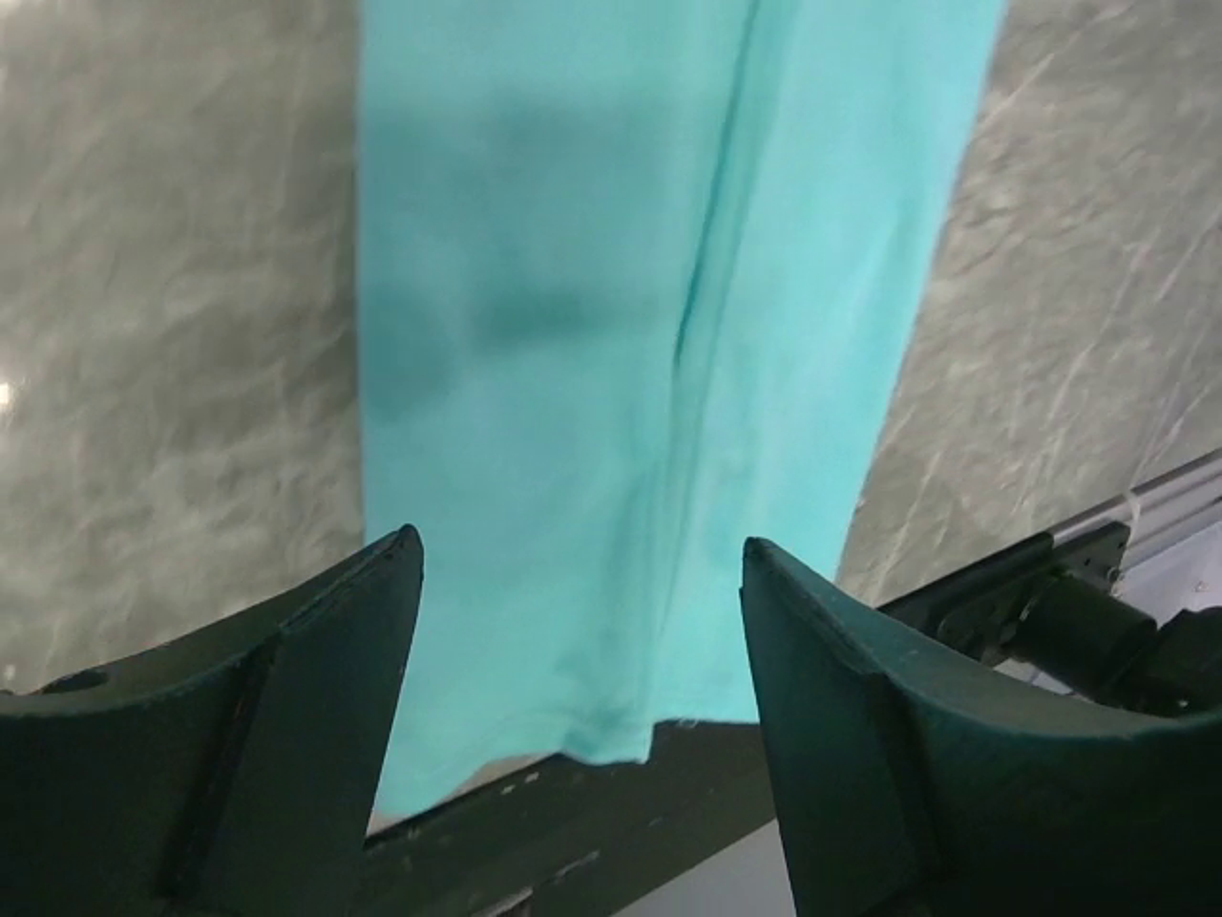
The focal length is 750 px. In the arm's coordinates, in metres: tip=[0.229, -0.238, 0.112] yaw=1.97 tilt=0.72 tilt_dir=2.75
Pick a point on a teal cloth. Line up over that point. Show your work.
Teal cloth: pixel (652, 218)
Where the gripper would land: (417, 411)
Error right in the picture ≈ 0.081 m
Error up in the picture ≈ 0.054 m
Picture right, in the arm's axes = (cos(yaw), sin(yaw)) = (cos(1.97), sin(1.97)) = (-0.389, 0.921)
Picture up, in the arm's axes = (-sin(yaw), cos(yaw)) = (-0.921, -0.389)
Move = error right · picture right + error up · picture up = 0.081 · (-0.389, 0.921) + 0.054 · (-0.921, -0.389) = (-0.081, 0.054) m
Target = tip + move = (0.229, -0.238) + (-0.081, 0.054) = (0.148, -0.184) m
Length of the move = √((-0.081)² + 0.054²) = 0.097 m
Lined up before the move (within 0.02 m)? 0.097 ≥ 0.02, so no
